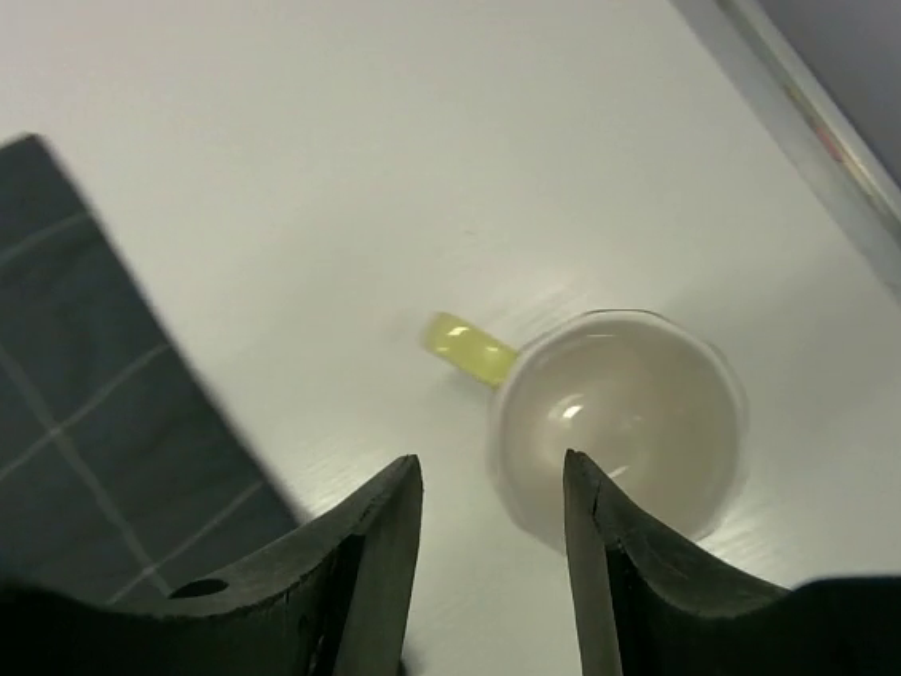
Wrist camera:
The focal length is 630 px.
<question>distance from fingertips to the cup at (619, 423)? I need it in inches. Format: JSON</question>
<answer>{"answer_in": 6.6}</answer>
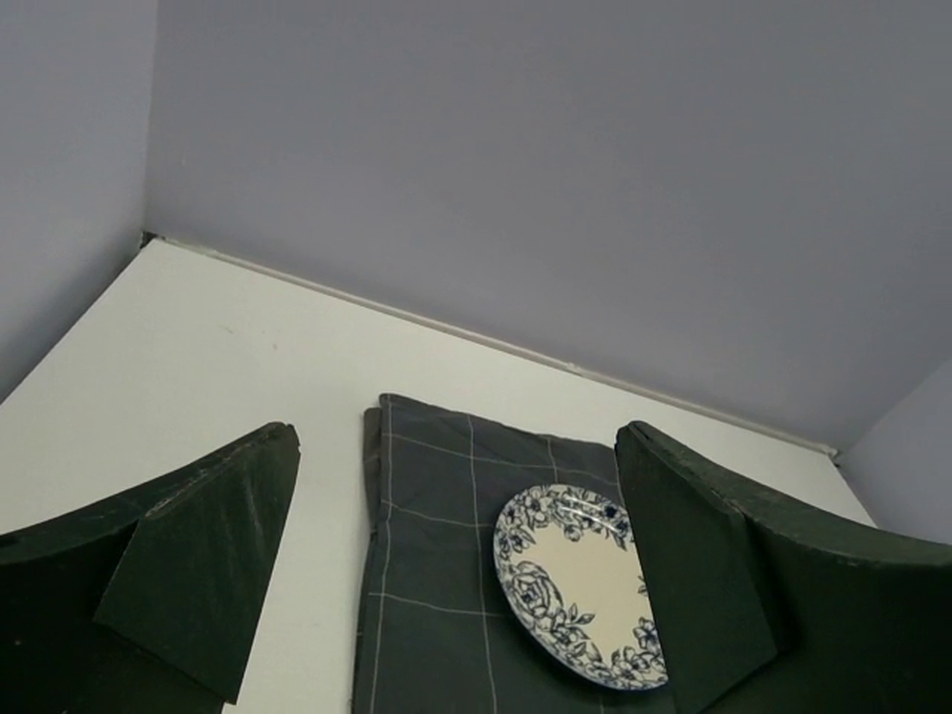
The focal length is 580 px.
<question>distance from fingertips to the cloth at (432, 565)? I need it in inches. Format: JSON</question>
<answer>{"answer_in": 15.5}</answer>
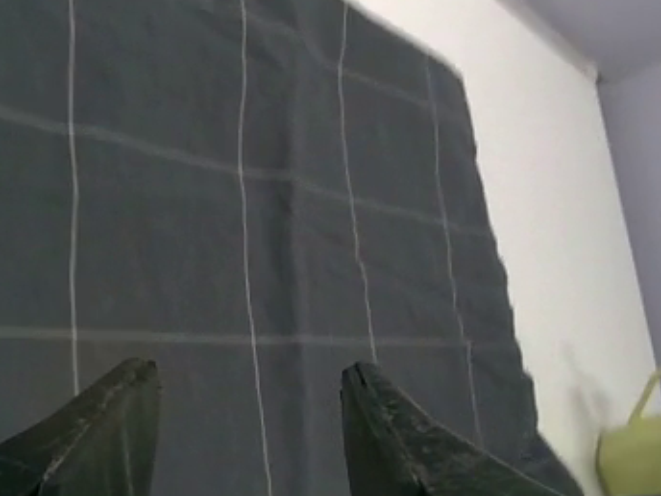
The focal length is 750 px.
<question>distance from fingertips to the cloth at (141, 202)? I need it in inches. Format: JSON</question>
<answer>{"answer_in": 8.1}</answer>
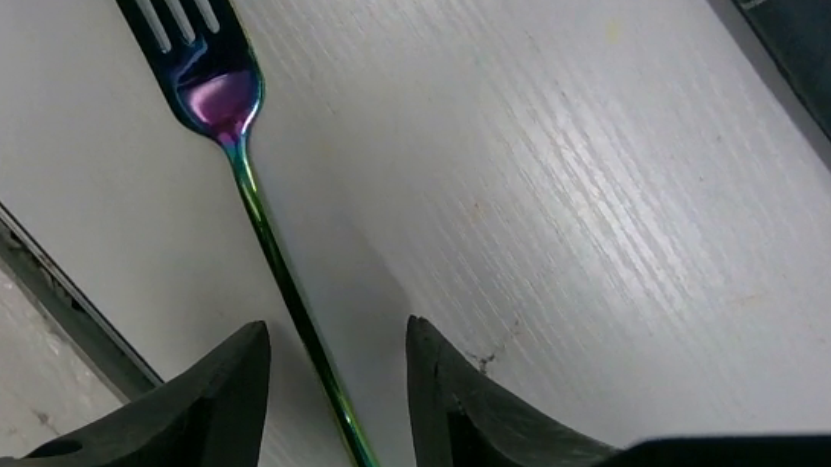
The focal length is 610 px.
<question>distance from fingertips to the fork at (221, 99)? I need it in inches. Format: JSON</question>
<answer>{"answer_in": 2.5}</answer>
